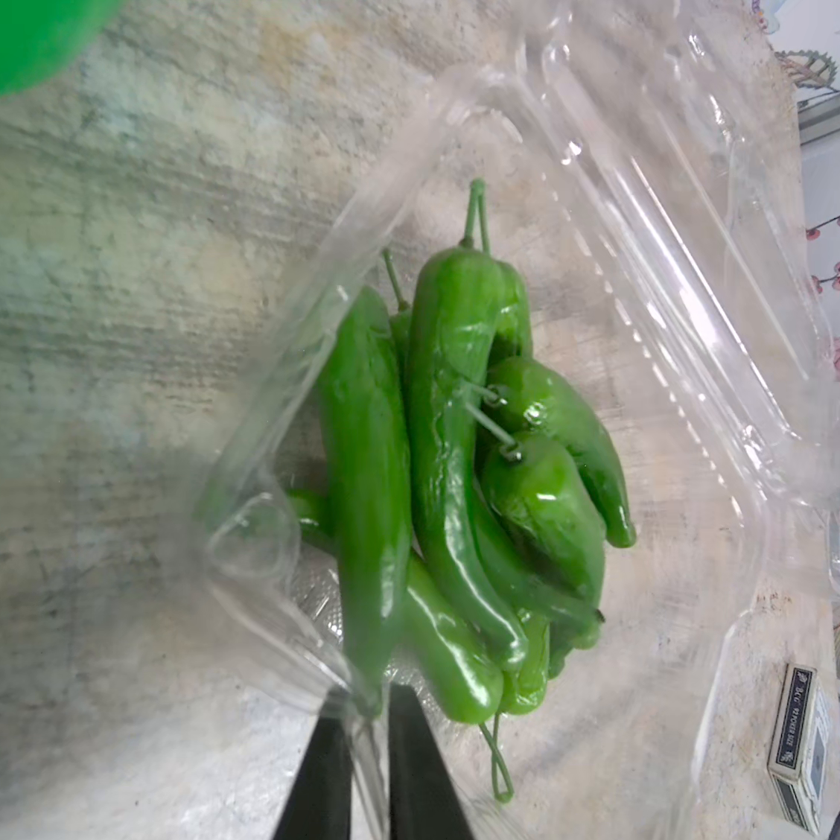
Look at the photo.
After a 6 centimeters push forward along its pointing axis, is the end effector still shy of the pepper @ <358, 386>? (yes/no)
No
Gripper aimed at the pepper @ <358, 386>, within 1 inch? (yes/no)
No
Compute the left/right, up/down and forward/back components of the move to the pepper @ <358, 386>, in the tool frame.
Left: 0.4 centimeters, then up: 4.6 centimeters, then forward: 4.3 centimeters
